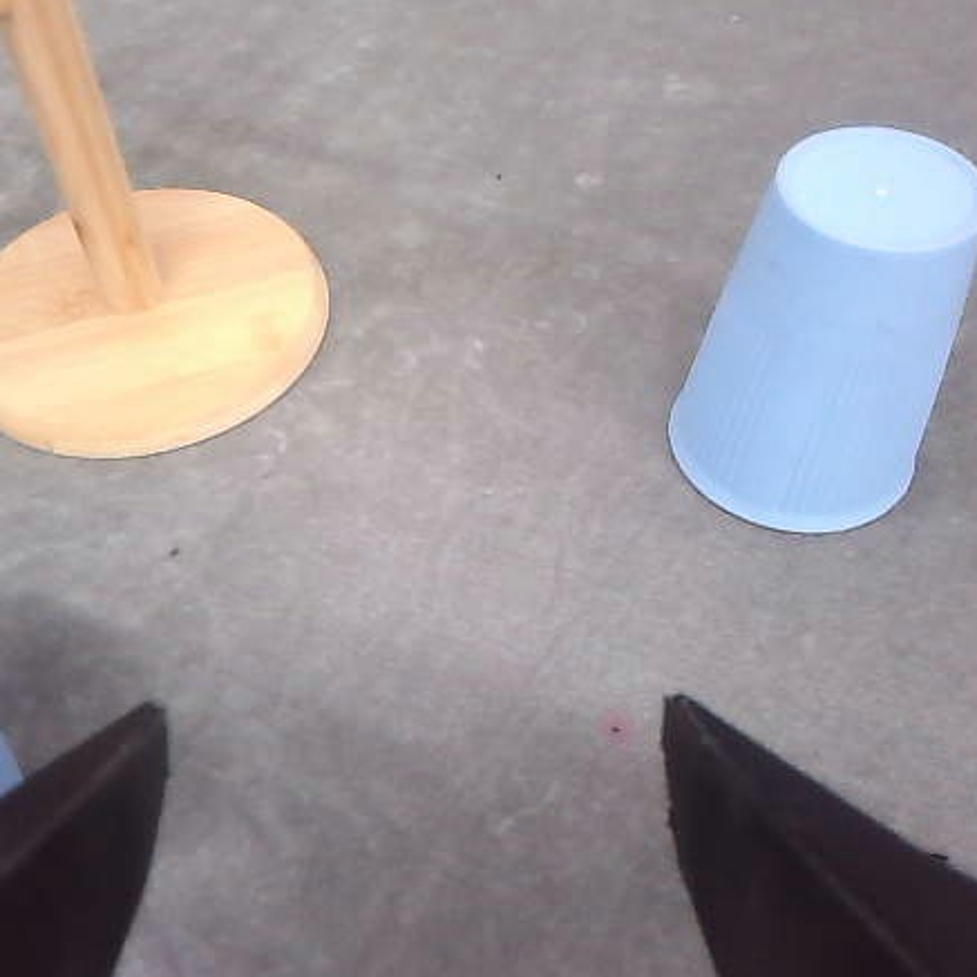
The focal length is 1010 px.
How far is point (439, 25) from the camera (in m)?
0.563
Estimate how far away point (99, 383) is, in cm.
38.7
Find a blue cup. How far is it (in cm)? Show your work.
Pixel: (803, 405)
Edges: (767, 526), (887, 130)
Size in the image = √((887 - 767)² + (526 - 130)²) = 414 px
Actual size ≈ 12.7 cm
Distance from the camera = focal length × actual size / size in the image = 1010 × 12.7 / 414 = 31.0 cm
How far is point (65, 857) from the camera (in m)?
0.094
